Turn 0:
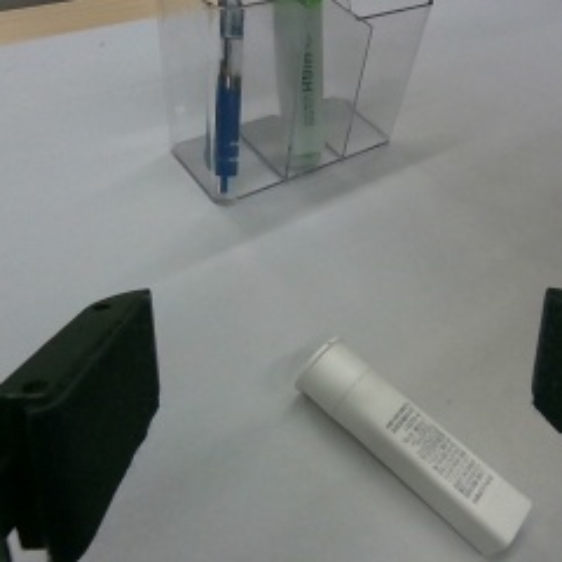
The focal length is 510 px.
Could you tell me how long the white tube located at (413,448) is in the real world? 8.8 centimetres end to end.
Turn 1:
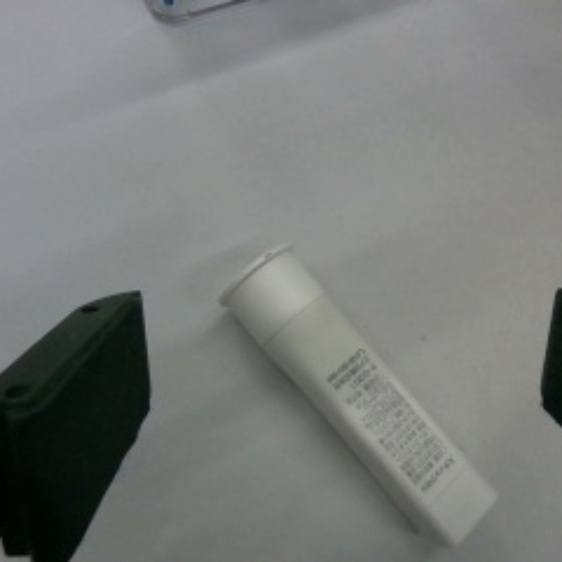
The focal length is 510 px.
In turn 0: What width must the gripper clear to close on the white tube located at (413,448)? Just about 2.3 centimetres.
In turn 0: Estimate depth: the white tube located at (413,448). It's about 17.3 centimetres away.
